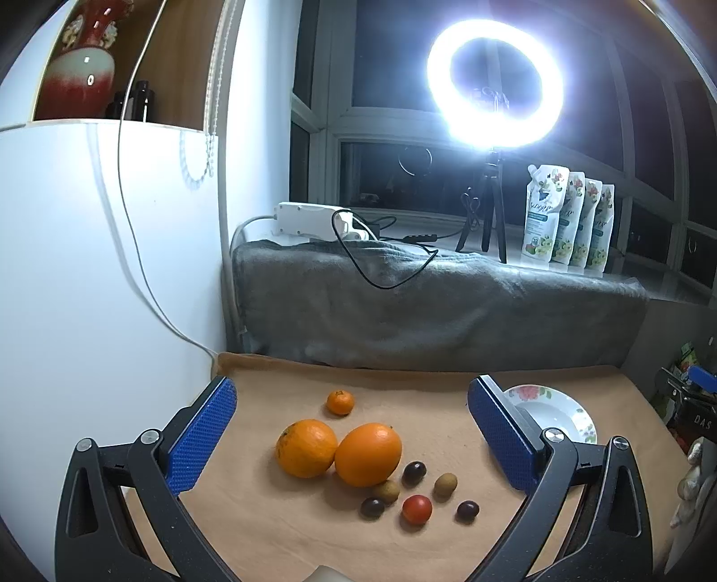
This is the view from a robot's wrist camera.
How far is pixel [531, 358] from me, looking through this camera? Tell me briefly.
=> The camera is separated from pixel [531, 358] by 0.401 metres.
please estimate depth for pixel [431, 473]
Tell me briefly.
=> The z-distance from the camera to pixel [431, 473] is 0.267 metres.
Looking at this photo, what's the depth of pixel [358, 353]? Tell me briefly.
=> Measured from the camera, pixel [358, 353] is 0.410 metres away.
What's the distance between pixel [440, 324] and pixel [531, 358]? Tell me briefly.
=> The real-world distance between pixel [440, 324] and pixel [531, 358] is approximately 0.198 metres.
